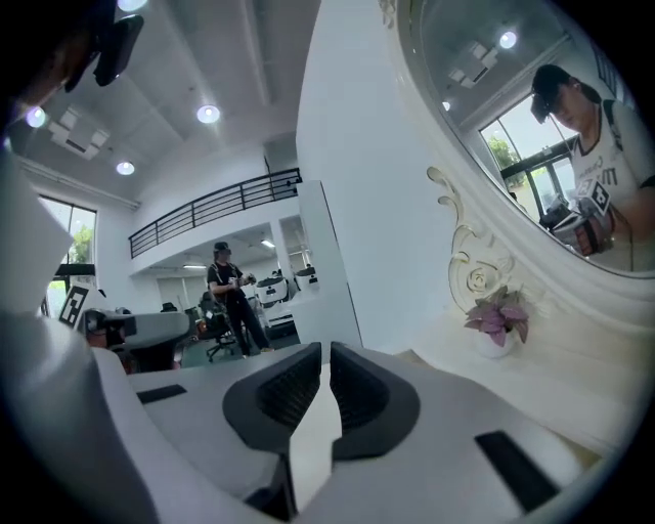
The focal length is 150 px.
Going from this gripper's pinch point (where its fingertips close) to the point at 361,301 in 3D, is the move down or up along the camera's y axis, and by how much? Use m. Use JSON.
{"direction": "down", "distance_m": 0.248}

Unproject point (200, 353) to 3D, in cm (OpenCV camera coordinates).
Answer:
(-254.5, 179.7, 225.5)

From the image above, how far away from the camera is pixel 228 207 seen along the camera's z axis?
11.705 ft

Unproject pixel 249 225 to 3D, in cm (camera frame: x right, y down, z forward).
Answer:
(-195.3, -94.1, 350.2)

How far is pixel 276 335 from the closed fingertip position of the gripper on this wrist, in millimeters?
3023

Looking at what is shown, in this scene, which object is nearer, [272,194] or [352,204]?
[352,204]

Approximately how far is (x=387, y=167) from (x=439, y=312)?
1.540 feet

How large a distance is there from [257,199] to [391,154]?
4.15m

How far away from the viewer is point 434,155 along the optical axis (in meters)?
0.22

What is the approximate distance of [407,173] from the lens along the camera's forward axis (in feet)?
1.17

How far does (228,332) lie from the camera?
7.865ft

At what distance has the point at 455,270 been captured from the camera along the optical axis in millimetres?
260

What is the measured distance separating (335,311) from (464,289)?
4.334 ft

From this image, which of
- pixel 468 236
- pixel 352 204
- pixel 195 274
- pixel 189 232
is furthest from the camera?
pixel 195 274

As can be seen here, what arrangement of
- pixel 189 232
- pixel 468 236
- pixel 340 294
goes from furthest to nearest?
pixel 189 232
pixel 340 294
pixel 468 236

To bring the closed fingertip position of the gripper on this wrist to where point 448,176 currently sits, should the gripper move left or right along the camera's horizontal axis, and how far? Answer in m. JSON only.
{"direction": "right", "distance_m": 0.220}

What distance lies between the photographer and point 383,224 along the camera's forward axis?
0.58 meters

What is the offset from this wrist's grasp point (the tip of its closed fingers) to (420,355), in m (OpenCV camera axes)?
(0.172, 0.112, 0.119)

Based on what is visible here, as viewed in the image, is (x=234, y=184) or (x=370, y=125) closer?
(x=370, y=125)

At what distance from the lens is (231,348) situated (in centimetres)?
228.3

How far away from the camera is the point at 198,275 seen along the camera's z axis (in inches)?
208.34

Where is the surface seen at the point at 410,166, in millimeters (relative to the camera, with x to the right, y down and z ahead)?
(218, -256, 334)

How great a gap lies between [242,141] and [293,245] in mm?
3712

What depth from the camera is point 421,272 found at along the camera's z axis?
42.1cm

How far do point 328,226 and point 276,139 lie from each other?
4439mm

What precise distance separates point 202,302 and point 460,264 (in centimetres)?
353.3
